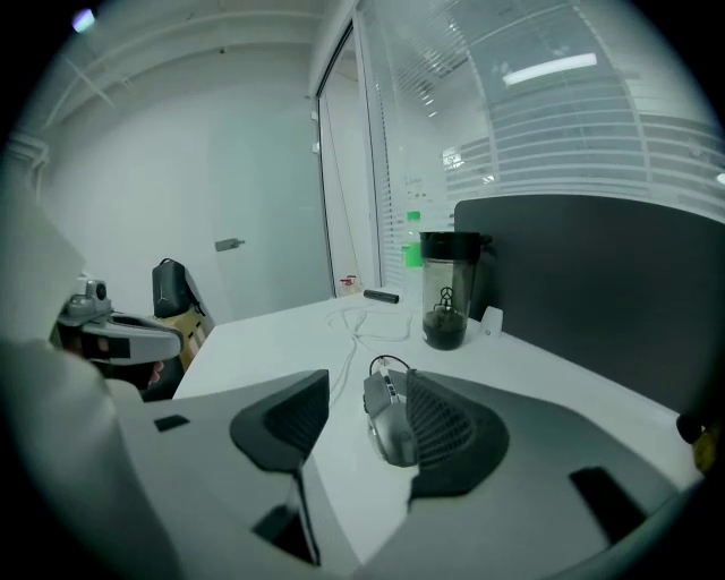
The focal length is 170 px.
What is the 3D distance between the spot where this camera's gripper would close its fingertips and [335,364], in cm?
18.0

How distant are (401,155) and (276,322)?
65.0 cm

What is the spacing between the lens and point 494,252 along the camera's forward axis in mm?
254

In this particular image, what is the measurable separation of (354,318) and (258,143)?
1.543 meters

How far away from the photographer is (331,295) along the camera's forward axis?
156.8 centimetres

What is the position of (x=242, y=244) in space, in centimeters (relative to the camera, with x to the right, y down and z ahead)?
(-91.8, -33.4, 109.2)

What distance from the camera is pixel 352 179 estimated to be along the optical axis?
162.6 cm

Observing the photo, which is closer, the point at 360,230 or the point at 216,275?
the point at 216,275

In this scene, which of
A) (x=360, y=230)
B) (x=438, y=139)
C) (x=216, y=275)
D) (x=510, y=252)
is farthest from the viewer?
(x=360, y=230)

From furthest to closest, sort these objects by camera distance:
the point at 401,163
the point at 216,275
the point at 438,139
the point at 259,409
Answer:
the point at 216,275
the point at 401,163
the point at 438,139
the point at 259,409

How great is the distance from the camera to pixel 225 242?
1.026 m

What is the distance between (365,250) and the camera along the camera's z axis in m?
1.907

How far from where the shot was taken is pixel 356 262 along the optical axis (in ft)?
6.178

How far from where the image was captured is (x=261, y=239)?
115.5 centimetres

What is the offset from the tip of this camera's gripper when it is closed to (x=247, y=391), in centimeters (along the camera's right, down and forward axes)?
(-4.0, -1.3, -5.3)

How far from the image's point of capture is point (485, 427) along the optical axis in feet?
0.147

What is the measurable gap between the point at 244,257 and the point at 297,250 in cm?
41.6

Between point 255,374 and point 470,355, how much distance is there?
0.361m

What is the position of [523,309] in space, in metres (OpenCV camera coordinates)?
(0.261, 0.035, 0.224)

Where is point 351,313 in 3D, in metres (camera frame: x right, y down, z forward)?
(-0.039, 0.064, 0.446)

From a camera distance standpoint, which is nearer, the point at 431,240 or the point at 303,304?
the point at 431,240

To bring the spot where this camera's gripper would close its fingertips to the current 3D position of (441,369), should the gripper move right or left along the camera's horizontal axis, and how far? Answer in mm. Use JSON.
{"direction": "right", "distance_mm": 119}

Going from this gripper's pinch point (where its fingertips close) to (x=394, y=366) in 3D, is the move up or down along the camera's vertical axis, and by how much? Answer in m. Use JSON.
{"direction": "down", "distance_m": 0.068}

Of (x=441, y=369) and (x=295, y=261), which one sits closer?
(x=441, y=369)

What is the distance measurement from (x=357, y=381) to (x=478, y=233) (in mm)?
271

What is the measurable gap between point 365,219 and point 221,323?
1708 millimetres

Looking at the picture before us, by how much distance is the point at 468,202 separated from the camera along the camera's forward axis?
10.86 inches
